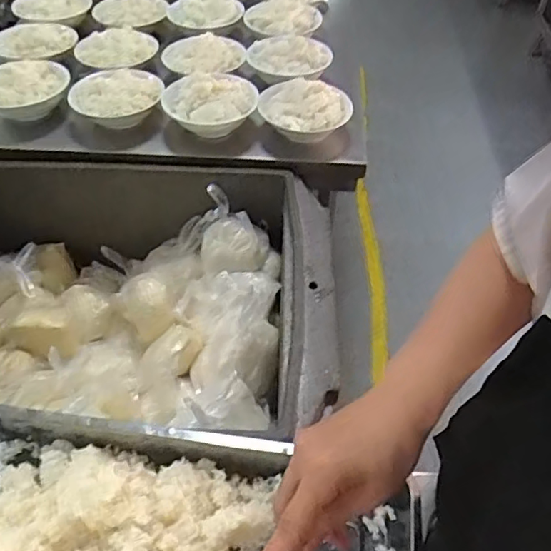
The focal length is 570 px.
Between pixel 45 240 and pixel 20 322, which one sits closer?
pixel 20 322

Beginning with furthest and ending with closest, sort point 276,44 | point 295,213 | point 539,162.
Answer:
point 276,44
point 295,213
point 539,162

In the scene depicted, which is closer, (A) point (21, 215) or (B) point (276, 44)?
(A) point (21, 215)

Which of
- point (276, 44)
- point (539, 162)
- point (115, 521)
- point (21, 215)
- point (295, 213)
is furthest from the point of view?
point (276, 44)

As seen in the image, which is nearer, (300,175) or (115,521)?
(115,521)

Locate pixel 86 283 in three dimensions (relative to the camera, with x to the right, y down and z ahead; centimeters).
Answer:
(-36.5, 1.6, 109.7)

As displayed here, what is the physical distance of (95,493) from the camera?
551mm

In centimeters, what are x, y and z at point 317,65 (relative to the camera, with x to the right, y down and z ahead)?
(8.4, -42.4, 114.7)

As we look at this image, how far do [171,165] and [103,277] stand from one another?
0.278 m

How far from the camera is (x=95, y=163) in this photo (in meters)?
1.035

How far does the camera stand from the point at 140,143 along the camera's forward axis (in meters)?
1.069

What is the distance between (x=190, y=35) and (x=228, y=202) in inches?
17.77

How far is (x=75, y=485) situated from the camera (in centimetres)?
57.8

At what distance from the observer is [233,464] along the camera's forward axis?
62.1 cm

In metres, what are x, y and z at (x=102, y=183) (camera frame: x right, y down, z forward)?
(-0.314, -0.166, 1.033)

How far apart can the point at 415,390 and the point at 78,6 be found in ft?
4.111

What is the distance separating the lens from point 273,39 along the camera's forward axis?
121.7 centimetres

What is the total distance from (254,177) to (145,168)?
197mm

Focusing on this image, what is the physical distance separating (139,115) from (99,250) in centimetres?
30.3

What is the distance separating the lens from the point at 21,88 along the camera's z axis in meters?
1.051

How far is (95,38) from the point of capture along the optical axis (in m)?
1.216

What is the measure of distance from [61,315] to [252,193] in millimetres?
409

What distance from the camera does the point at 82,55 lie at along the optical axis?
117.7cm
